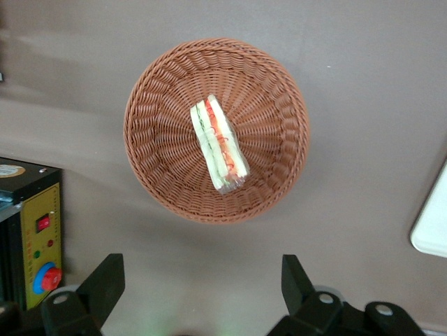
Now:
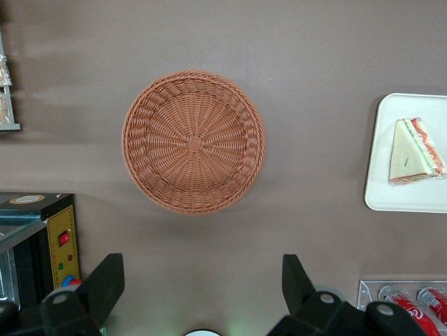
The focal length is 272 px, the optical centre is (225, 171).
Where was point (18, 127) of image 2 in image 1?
[0, 77]
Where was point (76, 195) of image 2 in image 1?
[65, 171]
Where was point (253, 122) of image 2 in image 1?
[296, 123]
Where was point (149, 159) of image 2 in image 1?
[157, 145]
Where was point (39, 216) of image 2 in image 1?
[11, 199]
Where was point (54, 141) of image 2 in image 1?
[42, 101]
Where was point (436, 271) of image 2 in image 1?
out of view
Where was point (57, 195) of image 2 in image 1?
[41, 170]
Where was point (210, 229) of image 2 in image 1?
[217, 236]
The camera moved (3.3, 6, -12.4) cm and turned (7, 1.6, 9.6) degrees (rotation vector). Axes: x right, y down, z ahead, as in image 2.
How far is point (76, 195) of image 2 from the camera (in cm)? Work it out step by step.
Same point in image 1: (65, 171)
Lens distortion: small
Without the rotation = (65, 171) rotated by (-7, -1.6, -9.6) degrees = (57, 233)
Shift in y = 233 - 195 = 38 px
Pixels from centre = 233 - 171 = 62 px
Depth = (focal length * move down - pixels from centre * move ahead) / shift = (272 * 6 - 62 * (-12.4)) / 38 = (1632 - (-768.8)) / 38 = 2400.8 / 38 = 63.2 cm
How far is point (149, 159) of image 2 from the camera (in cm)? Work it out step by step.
Same point in image 1: (157, 145)
Lens distortion: small
Without the rotation = (157, 145) rotated by (-7, -1.6, -9.6) degrees = (148, 190)
Shift in y = 190 - 159 = 31 px
Pixels from centre = 190 - 171 = 19 px
Depth = (focal length * move down - pixels from centre * move ahead) / shift = (272 * 6 - 19 * (-12.4)) / 31 = (1632 - (-235.6)) / 31 = 1867.6 / 31 = 60.2 cm
